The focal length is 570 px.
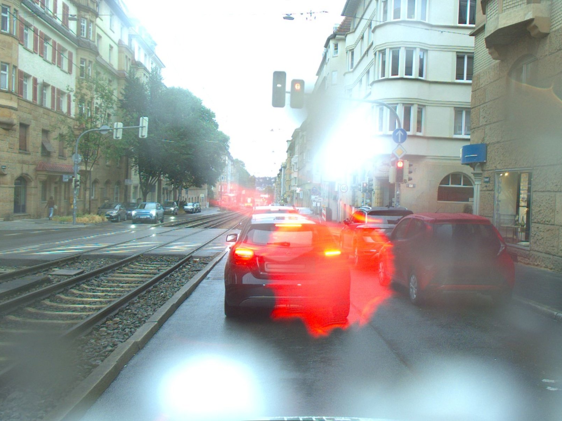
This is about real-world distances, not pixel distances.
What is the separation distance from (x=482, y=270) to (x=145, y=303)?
5393 mm

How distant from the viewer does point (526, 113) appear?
1579 cm

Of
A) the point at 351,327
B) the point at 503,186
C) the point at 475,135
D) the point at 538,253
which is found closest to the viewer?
the point at 351,327

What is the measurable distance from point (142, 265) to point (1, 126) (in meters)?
23.4

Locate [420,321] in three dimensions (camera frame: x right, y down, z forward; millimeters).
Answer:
(1934, 1469, 7866)

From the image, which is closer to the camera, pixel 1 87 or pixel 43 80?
pixel 1 87

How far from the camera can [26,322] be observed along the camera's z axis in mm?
7898

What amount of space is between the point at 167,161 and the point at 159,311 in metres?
48.3

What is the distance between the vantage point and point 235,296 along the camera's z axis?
751 centimetres

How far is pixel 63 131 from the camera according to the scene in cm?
4426

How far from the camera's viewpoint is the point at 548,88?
1412 cm

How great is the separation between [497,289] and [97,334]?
20.2 ft

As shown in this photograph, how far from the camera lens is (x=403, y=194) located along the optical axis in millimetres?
34382

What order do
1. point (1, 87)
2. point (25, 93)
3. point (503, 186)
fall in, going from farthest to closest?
point (25, 93) > point (1, 87) > point (503, 186)

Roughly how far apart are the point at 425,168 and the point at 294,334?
2861 centimetres

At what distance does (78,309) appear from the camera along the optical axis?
8889 millimetres

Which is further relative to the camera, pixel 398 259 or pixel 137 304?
pixel 398 259

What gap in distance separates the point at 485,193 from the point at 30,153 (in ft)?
101

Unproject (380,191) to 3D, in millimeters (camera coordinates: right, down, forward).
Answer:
(6194, -1146, 35348)

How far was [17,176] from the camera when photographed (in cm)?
3641

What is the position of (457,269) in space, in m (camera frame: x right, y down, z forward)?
(2.79, 0.90, 8.99)

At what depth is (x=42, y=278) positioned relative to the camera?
11.0 meters

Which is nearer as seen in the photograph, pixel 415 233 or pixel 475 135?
pixel 415 233
